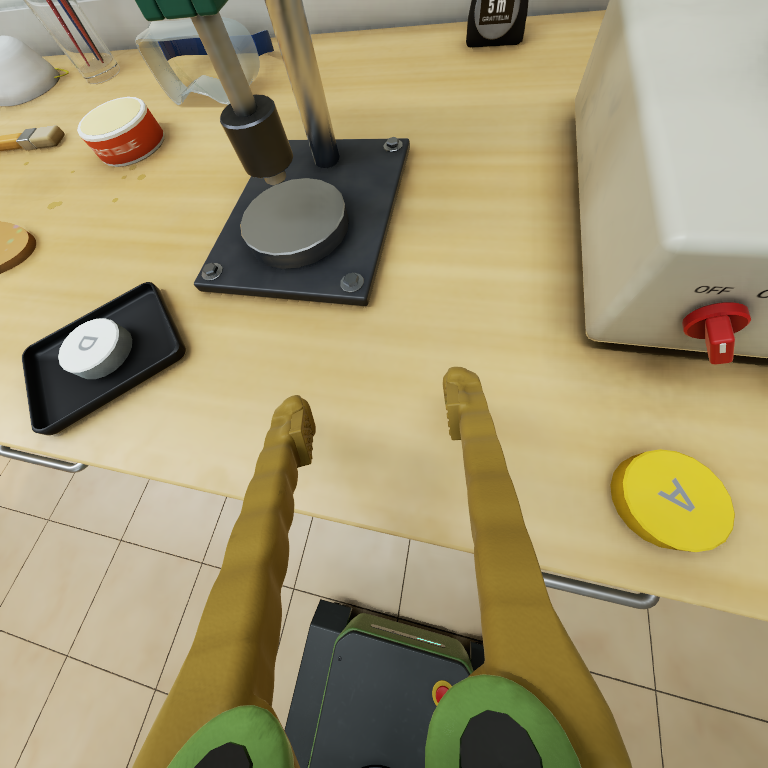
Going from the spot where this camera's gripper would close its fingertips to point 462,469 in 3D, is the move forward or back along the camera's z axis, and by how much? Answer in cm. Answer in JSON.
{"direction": "forward", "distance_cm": 3.7}

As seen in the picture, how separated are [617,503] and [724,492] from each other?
0.170ft

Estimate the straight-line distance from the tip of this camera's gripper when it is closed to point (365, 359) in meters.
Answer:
0.086

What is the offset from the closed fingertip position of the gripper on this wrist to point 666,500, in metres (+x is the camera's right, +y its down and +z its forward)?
(0.160, 0.054, 0.002)

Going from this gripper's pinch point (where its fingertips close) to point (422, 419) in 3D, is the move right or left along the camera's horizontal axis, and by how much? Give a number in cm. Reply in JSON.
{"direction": "right", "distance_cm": 3.1}

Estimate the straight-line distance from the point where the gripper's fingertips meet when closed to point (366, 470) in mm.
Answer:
67

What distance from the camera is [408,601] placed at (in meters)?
0.938

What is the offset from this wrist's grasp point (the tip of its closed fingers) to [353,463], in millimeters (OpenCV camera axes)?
(-18, 45, 48)

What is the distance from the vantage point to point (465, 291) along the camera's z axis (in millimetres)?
268

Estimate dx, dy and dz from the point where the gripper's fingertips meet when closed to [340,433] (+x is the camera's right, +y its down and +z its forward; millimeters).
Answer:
(-28, 26, 58)

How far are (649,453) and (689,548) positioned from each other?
5.0 cm

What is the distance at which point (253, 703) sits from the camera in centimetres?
5.1

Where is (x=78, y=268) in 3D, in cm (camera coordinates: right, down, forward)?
(-33.2, -12.5, 34.2)

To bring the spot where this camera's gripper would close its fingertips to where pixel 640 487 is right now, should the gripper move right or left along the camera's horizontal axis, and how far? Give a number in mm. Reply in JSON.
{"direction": "right", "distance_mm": 149}

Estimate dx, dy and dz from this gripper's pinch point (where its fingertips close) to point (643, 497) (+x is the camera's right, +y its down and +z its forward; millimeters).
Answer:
(149, 53, 4)

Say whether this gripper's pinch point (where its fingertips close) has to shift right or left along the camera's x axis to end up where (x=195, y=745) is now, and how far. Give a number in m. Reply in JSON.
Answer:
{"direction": "left", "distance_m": 0.023}

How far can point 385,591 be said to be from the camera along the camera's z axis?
3.136 feet

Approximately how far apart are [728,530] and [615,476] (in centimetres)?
5.2

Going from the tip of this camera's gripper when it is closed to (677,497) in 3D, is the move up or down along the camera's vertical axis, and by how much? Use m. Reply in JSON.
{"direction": "down", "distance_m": 0.052}

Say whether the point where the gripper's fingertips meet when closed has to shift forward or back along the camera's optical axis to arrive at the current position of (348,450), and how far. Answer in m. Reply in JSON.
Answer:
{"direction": "forward", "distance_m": 0.052}
